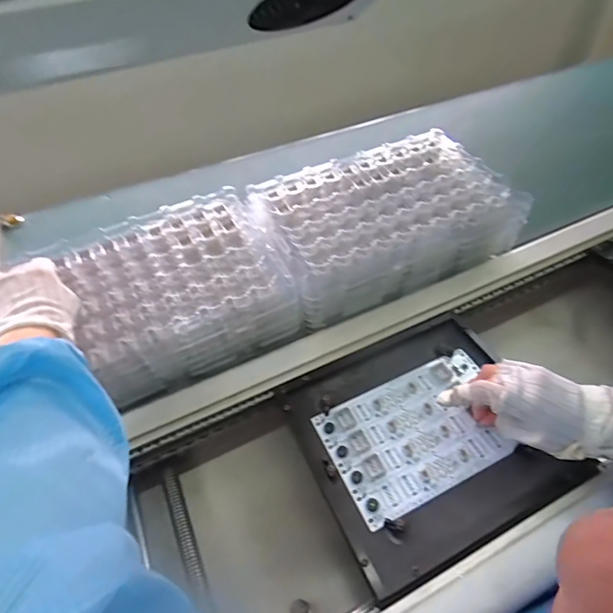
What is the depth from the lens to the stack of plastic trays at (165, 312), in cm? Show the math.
Edges: (75, 333), (282, 246)
Actual size parallel to the image plane ≈ 28.9 cm
Size in the image = √((282 − 75)² + (333 − 246)²) = 225 px
Focal length ≈ 430 px
Depth = focal length × actual size / size in the image = 430 × 28.9 / 225 = 55.2 cm
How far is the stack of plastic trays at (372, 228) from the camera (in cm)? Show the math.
Edges: (299, 292), (532, 199)
Actual size parallel to the image plane ≈ 36.8 cm
Size in the image = √((532 − 299)² + (292 − 199)²) = 251 px
Depth = focal length × actual size / size in the image = 430 × 36.8 / 251 = 63.0 cm
